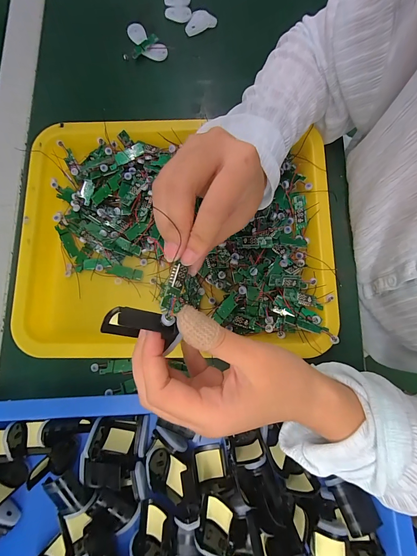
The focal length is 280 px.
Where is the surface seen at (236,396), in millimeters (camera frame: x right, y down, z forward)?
(16, 66, 157)

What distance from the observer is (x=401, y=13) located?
19.1 cm

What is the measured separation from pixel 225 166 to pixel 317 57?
0.201 meters

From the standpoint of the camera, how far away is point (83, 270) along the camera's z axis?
315 mm

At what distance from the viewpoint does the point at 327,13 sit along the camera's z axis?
244mm

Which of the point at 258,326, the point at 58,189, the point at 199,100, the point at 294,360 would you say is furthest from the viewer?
the point at 199,100

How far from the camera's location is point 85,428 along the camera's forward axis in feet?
0.919

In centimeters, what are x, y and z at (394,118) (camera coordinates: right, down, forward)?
(15.3, -13.2, 22.4)

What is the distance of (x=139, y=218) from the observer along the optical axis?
0.979 ft

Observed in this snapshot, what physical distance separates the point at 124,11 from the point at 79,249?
0.330 m

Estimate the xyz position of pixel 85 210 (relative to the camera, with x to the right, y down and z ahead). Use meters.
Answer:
(-0.141, -0.077, 0.310)

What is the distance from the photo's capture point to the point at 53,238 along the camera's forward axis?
31.4cm

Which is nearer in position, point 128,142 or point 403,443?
point 403,443

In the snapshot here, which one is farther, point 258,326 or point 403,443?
point 258,326

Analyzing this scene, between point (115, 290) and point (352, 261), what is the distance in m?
0.268

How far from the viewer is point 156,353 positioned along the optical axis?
6.19 inches

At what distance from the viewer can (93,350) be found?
0.278 m

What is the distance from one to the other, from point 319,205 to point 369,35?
0.464ft

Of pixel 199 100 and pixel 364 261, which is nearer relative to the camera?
pixel 364 261

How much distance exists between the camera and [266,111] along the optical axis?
234 mm

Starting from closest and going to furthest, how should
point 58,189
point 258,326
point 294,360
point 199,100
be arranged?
1. point 294,360
2. point 258,326
3. point 58,189
4. point 199,100

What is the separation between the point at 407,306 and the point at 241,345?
19.7 cm

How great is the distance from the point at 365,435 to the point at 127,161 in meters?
0.327
